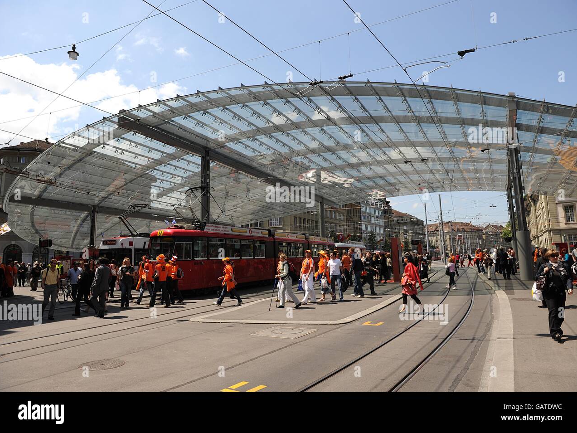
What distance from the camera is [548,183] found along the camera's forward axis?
35.6 m

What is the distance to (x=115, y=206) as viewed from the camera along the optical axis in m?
40.6

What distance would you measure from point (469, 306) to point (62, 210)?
123ft

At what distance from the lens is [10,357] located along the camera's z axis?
7.10m

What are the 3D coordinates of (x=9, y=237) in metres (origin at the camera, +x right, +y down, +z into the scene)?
(-34.04, 2.54, 47.17)

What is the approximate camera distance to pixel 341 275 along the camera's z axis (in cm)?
1442

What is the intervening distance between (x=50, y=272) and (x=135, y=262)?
1325cm

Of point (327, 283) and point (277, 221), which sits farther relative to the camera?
point (277, 221)

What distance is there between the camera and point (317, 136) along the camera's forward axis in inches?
1047

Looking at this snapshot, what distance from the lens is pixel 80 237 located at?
45196 millimetres

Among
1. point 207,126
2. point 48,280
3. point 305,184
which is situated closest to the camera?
point 48,280

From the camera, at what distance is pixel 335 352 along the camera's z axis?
6.92 m

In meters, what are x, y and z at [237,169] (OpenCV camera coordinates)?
(-4.15, -3.86, 31.50)

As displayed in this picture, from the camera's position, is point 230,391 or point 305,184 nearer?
point 230,391

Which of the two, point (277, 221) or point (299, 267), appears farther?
point (277, 221)

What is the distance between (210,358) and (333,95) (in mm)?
17456

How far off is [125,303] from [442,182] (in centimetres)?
3504

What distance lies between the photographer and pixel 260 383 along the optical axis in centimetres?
521

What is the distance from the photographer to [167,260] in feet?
51.8

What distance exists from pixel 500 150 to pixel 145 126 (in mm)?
24157

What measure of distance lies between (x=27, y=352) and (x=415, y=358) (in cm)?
726

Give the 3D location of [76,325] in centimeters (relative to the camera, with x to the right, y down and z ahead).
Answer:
(-590, 304, 1074)
